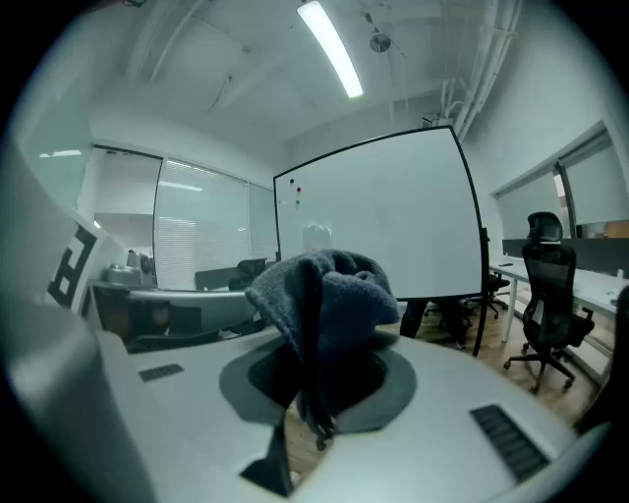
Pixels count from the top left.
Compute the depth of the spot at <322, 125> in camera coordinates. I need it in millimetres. approx. 2588 mm
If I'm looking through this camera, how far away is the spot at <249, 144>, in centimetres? approx. 219.1 cm
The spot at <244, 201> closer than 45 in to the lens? no
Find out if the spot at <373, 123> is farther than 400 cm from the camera no
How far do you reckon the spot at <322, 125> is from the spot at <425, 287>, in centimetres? approx. 348.1 cm
